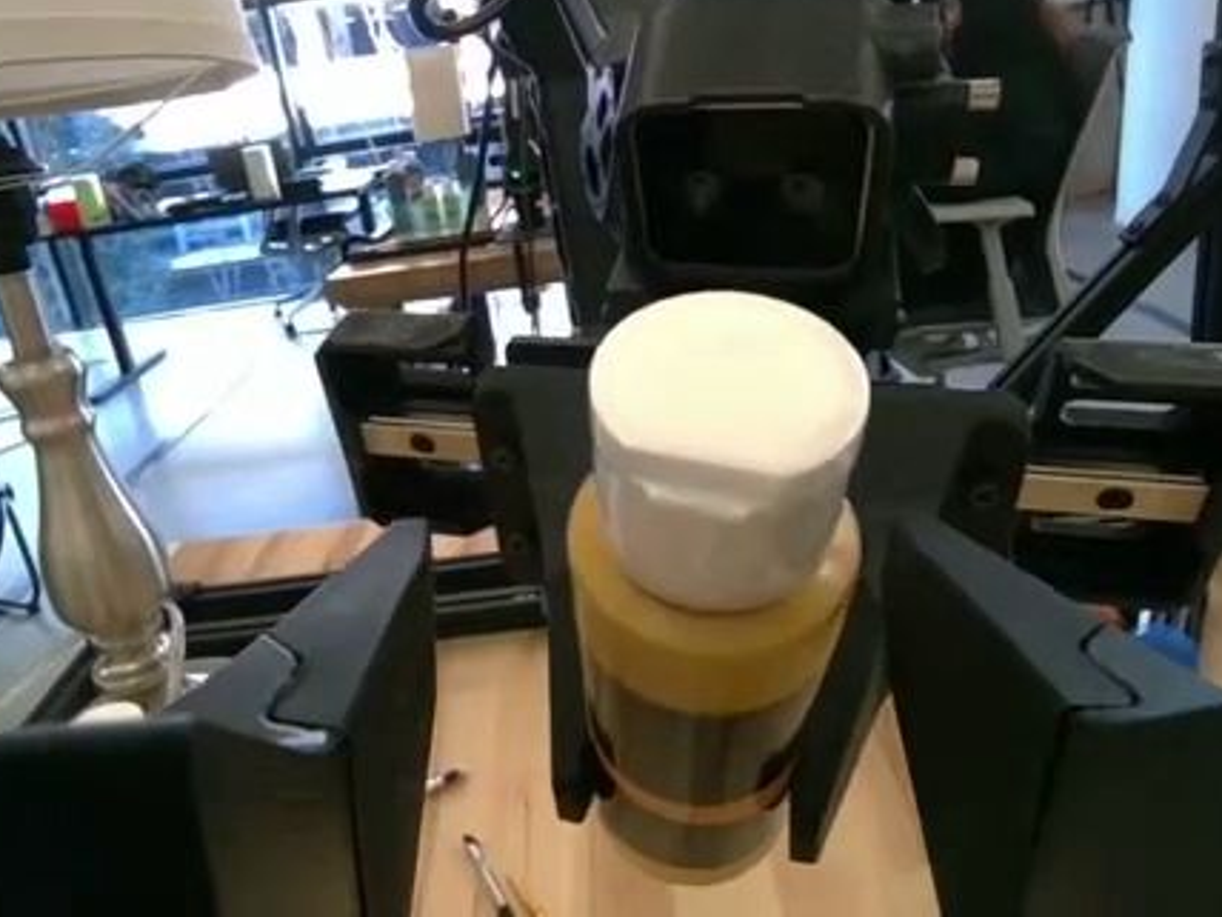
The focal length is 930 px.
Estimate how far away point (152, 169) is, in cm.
381.4
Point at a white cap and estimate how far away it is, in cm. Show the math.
Pixel: (726, 375)
Edge pixels: (729, 292), (729, 609)
Apparent span = 609 - 292 = 317 px
Real span ≈ 3.2 cm
Distance = focal length × real span / apparent span = 930 × 3.2 / 317 = 9.4 cm
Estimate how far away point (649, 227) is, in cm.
18.4
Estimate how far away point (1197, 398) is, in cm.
16.2
